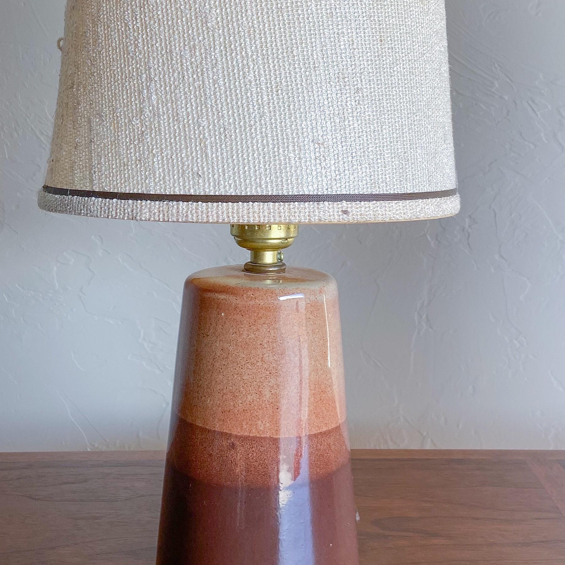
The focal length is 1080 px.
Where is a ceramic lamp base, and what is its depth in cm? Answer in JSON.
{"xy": [257, 451], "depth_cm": 65.9}
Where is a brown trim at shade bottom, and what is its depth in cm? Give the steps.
Position in the image: (242, 199)
Edge pixels: (42, 188), (453, 195)
Size in the image = √((453 − 42)² + (195 − 188)²) = 411 px
Real size ≈ 22.1 cm
Distance from the camera = focal length × real size / size in the image = 1080 × 22.1 / 411 = 58.1 cm
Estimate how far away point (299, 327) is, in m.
0.668
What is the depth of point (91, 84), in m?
0.611
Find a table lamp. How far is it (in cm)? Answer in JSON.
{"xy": [254, 78], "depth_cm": 57.8}
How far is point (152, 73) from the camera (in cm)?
58.9
